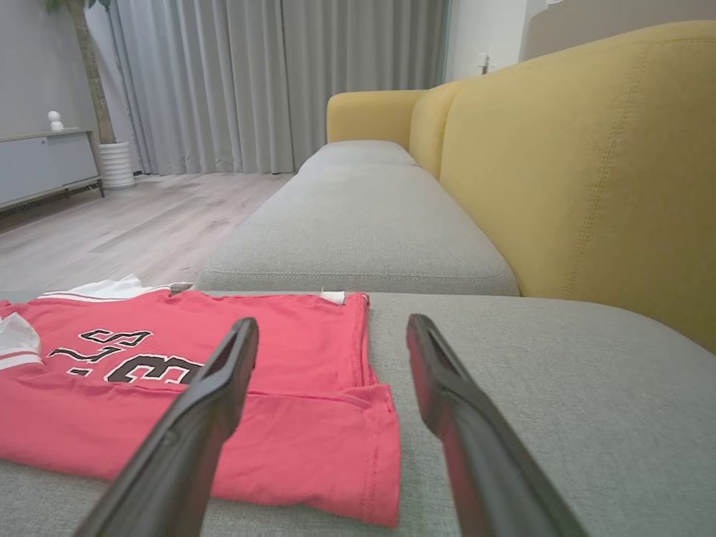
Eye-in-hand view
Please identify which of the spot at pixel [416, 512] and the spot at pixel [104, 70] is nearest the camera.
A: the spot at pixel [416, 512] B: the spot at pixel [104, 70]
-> A
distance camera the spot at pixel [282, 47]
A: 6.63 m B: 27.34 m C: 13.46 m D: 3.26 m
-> D
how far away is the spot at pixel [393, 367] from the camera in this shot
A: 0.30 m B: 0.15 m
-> A
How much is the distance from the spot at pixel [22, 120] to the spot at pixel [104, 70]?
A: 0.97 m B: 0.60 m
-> A
